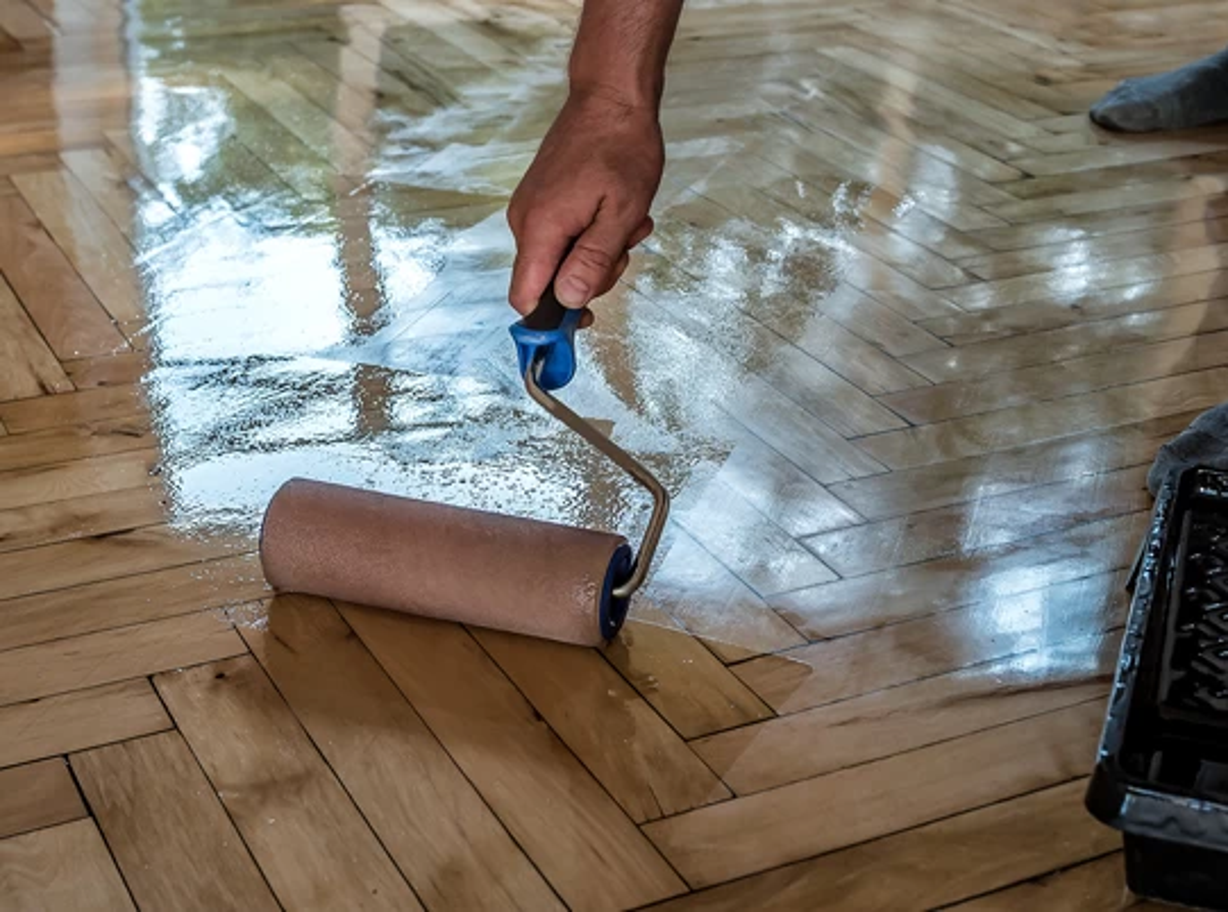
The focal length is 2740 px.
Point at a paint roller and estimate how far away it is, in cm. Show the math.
Location: (466, 536)
Endpoints: (266, 568), (666, 500)
Apparent size = √((666 − 266)² + (568 − 500)²) = 406 px
Physical size ≈ 26.0 cm
Distance from the camera = focal length × physical size / apparent size = 2740 × 26.0 / 406 = 175.5 cm
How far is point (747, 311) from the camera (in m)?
2.307
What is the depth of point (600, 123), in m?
1.661
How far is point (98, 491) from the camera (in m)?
1.952
